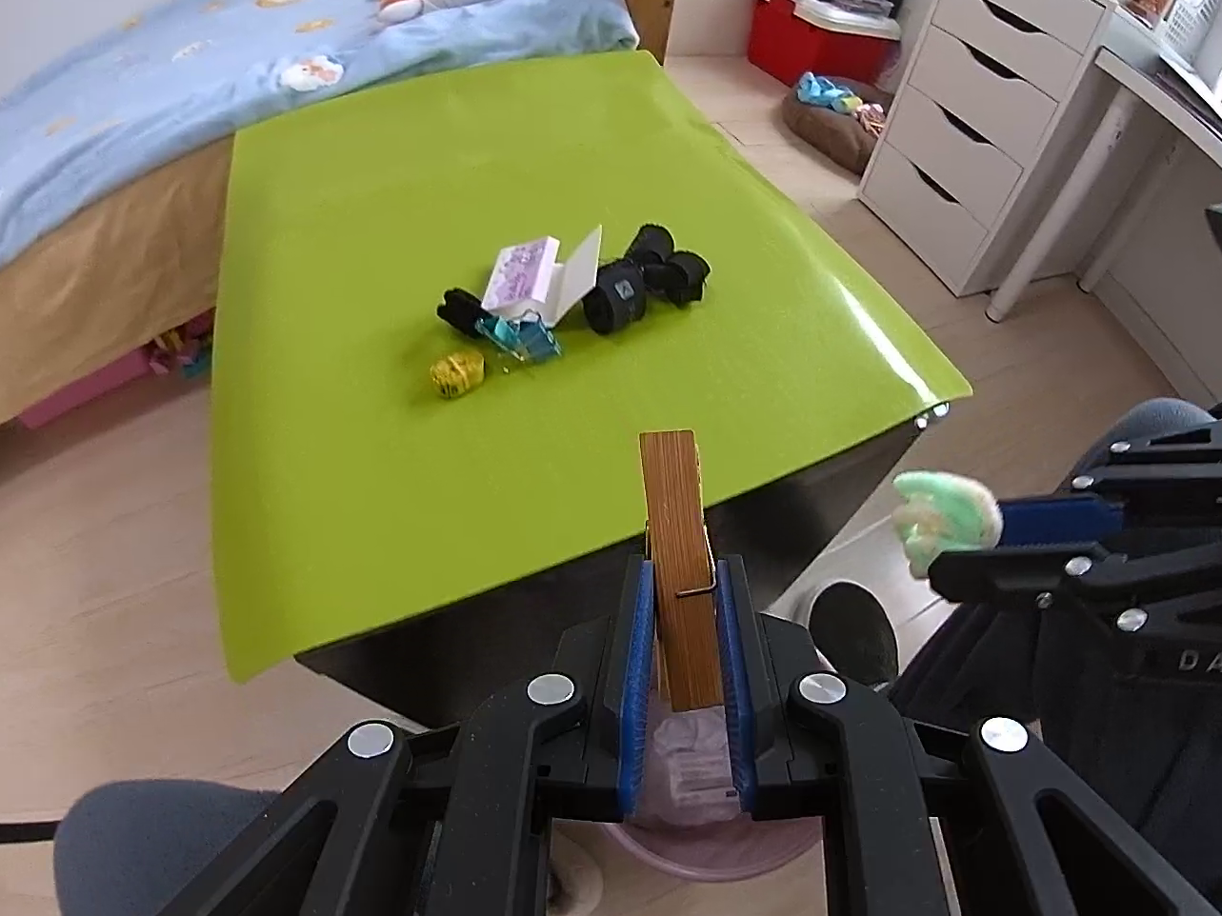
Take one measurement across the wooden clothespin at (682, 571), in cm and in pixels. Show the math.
Real span ≈ 6.0 cm
Opposite edges: (668, 432), (696, 709)
Apparent span = √((696 − 668)² + (709 − 432)²) = 278 px
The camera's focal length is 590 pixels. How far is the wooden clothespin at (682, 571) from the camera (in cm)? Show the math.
Depth = focal length × real span / apparent span = 590 × 6.0 / 278 = 12.7 cm
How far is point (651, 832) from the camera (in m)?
0.452
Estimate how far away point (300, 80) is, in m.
0.463
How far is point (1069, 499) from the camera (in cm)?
15.7
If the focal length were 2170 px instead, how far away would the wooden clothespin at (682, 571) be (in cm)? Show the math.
Depth = focal length × real span / apparent span = 2170 × 6.0 / 278 = 46.8 cm
